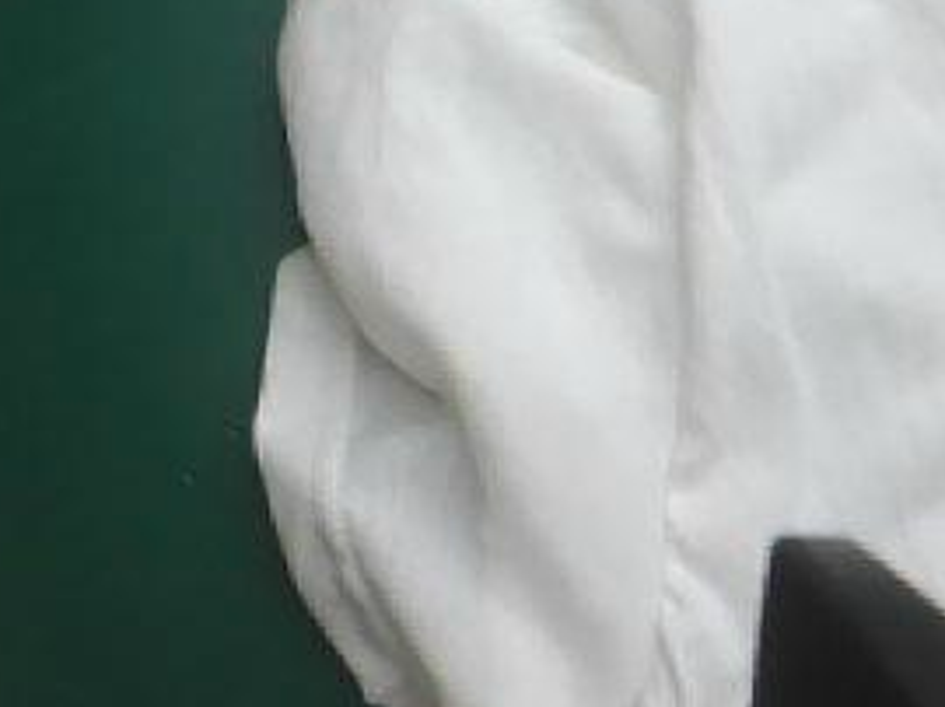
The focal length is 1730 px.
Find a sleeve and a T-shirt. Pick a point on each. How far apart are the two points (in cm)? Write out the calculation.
Sleeve: at (470, 334), depth ≈ 33.2 cm
T-shirt: at (901, 124), depth ≈ 37.1 cm
Difference across the image ≈ 10.4 cm
Depth difference = 37.1 - 33.2 = 3.9 cm
Straight-line distance = √(difference across the image² + depth difference²) = √(10.4² + 3.9²) = 11.1 cm
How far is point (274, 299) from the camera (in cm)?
36.8
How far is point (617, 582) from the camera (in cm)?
32.3
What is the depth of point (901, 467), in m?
0.353
